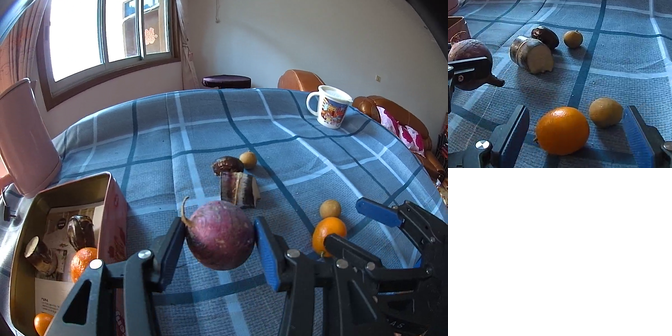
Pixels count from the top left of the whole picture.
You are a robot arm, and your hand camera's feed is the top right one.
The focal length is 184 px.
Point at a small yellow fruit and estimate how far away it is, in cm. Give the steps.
Pixel: (606, 112)
Opposite edges: (601, 97), (610, 126)
Apparent span = √((610 - 601)² + (126 - 97)²) = 30 px
Actual span ≈ 2.5 cm
Distance = focal length × actual span / apparent span = 184 × 2.5 / 30 = 15.3 cm
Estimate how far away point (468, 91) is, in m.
0.183
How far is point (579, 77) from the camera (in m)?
0.207
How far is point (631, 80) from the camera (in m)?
0.201
